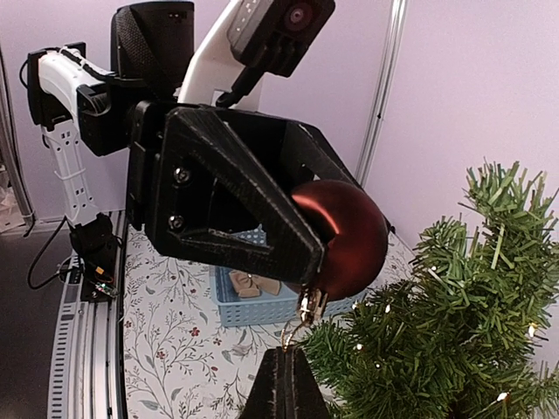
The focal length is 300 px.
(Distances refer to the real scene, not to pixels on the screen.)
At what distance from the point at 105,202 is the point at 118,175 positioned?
95 millimetres

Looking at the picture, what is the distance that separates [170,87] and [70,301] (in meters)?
0.539

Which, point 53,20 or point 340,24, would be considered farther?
point 340,24

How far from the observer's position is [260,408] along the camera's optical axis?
6.0cm

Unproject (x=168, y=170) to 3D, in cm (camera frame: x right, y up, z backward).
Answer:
(-4.5, 1.5, -11.3)

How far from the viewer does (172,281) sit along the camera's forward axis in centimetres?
58.0

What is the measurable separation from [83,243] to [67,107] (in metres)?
0.289

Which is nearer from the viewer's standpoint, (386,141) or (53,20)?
(53,20)

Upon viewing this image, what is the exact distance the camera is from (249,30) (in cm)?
11.2

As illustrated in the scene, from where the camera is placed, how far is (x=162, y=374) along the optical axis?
0.407 m

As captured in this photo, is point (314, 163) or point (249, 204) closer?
point (249, 204)

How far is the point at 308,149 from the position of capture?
14.9cm

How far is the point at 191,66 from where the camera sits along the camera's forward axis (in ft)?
0.438

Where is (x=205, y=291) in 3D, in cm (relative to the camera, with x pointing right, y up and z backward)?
(-15.2, -16.7, -57.3)

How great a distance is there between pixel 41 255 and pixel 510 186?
2.733 feet

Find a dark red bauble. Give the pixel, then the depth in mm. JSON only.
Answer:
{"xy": [345, 236], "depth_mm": 93}

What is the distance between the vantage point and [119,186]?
720 mm

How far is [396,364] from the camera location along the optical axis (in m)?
0.144
